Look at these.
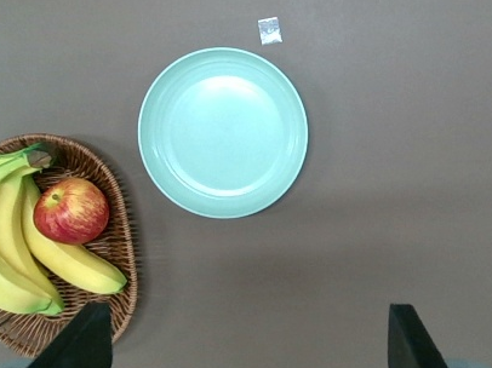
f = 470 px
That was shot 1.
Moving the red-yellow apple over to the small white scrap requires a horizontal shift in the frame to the right.
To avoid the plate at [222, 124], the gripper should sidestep right.
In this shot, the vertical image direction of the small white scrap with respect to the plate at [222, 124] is up.
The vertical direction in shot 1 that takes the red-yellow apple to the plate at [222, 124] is up.
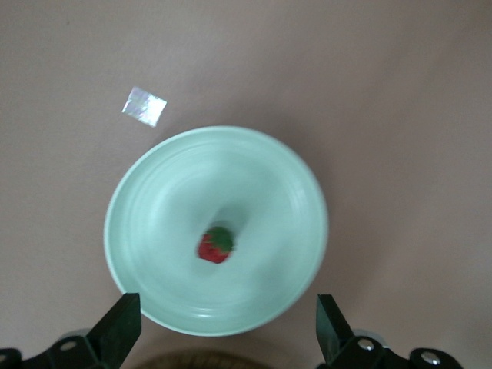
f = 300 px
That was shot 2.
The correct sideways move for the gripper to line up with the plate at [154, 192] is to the left.
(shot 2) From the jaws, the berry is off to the left as seen in the photo.
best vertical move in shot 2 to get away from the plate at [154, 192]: down
